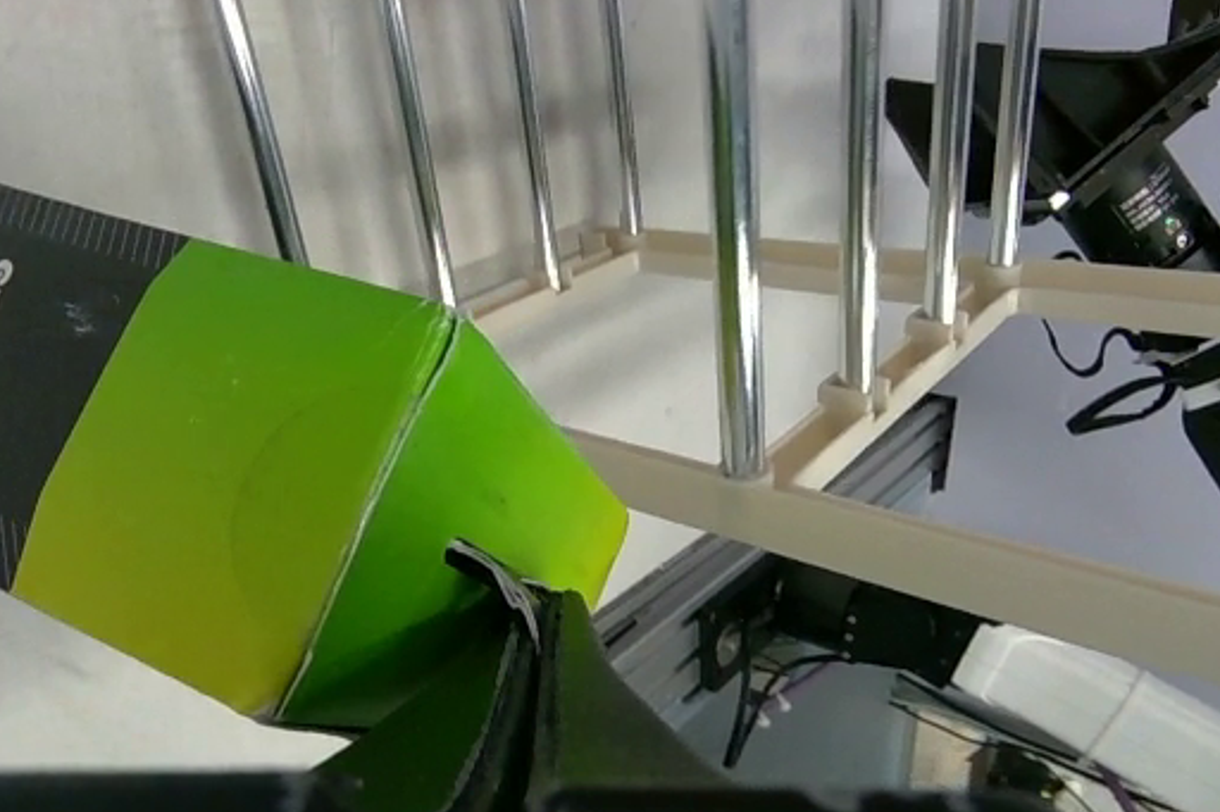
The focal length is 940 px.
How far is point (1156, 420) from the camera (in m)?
0.772
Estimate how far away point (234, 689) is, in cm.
10.7
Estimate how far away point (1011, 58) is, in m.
0.295
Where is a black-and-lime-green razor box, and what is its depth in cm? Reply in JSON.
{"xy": [220, 456], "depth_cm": 11.4}
